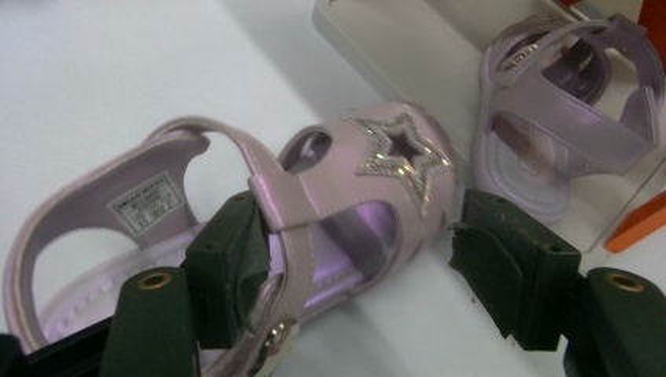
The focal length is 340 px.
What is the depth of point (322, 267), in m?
0.136
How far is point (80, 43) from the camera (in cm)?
18.3
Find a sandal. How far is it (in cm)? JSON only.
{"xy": [572, 148], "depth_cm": 14.1}
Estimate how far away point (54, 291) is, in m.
0.123
